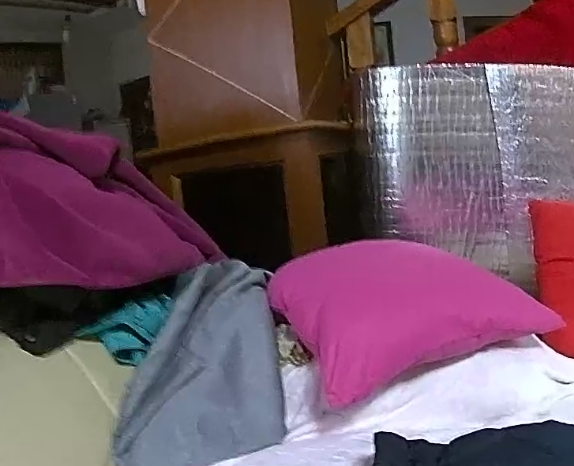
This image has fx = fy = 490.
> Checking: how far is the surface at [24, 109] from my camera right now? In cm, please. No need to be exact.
367 centimetres.
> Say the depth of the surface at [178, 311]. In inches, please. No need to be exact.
29 inches.
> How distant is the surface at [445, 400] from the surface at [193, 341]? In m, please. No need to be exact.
0.40 metres.
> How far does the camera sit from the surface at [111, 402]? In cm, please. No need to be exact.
66 centimetres.
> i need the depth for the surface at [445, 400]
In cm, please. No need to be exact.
66 centimetres.
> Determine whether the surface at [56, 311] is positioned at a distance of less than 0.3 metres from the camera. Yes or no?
No.
